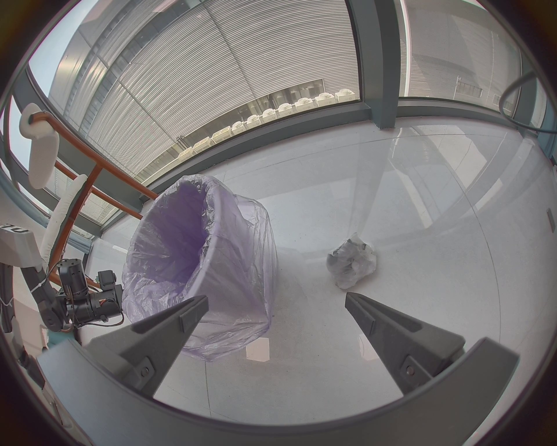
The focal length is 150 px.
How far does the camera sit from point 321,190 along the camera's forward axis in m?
0.396

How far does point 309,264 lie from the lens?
32.6cm

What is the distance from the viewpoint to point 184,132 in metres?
0.573

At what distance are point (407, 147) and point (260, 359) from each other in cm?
71.2

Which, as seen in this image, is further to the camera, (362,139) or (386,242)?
(362,139)

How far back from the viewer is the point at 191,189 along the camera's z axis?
0.212m

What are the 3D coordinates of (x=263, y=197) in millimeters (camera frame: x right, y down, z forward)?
(-42, -78, 456)

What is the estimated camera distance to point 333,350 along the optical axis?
231mm

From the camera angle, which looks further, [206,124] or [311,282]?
[206,124]

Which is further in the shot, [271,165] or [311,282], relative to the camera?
[271,165]

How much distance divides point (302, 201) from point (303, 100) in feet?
1.405

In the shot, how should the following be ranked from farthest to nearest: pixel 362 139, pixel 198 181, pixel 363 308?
pixel 362 139 → pixel 198 181 → pixel 363 308

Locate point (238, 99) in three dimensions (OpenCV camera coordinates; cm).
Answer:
(-15.1, -48.2, 47.7)

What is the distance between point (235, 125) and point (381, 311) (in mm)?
737

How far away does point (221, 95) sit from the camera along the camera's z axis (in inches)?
17.88

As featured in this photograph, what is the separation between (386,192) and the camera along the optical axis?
1.072 ft

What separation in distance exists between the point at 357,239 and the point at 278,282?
0.654 feet

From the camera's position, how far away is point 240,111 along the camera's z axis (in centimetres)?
52.5

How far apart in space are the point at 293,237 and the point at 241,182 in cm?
29.7

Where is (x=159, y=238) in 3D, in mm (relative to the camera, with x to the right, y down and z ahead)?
(-220, 29, 239)

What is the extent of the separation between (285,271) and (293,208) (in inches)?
6.50

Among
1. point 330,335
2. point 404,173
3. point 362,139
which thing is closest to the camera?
point 330,335

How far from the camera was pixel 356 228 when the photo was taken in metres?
0.320
